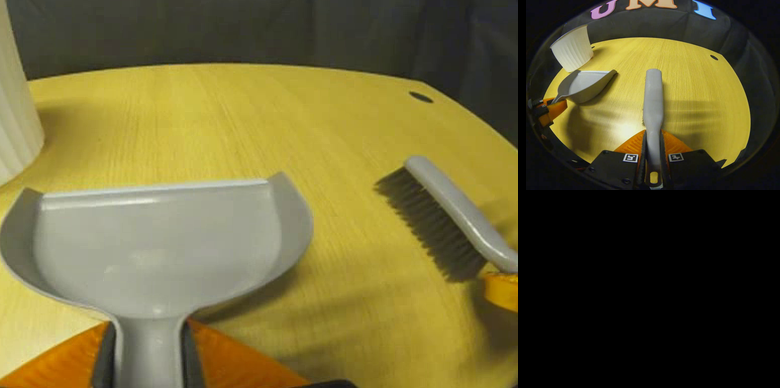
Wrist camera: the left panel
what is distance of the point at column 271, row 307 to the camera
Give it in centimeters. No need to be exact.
From the viewpoint of this photo, the point at column 271, row 307 is 17 cm away.
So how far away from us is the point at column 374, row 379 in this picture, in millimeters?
The point at column 374, row 379 is at a depth of 143 mm.
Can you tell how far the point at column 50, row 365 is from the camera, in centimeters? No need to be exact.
The camera is separated from the point at column 50, row 365 by 8 cm.
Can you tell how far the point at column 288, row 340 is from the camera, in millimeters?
In camera coordinates, the point at column 288, row 340 has a depth of 155 mm.
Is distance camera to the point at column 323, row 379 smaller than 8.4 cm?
nope
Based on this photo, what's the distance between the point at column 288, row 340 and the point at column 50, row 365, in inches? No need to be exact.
The estimated distance from the point at column 50, row 365 to the point at column 288, row 340 is 5 in.
